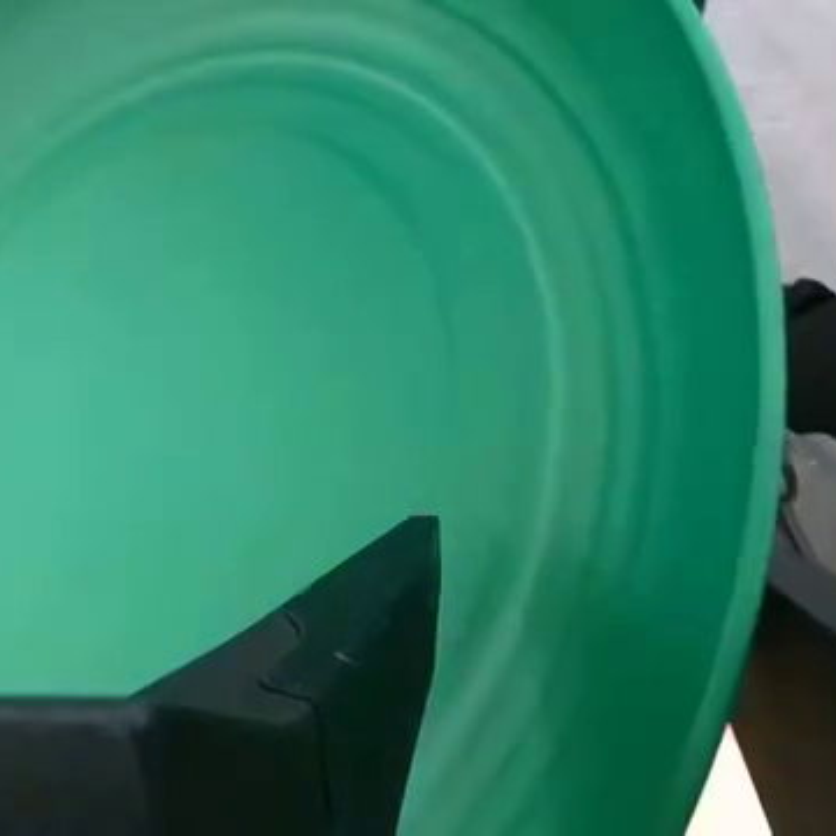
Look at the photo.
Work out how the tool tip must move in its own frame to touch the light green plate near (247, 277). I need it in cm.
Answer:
Left: 6.3 cm; up: 3.1 cm; forward: 6.0 cm.
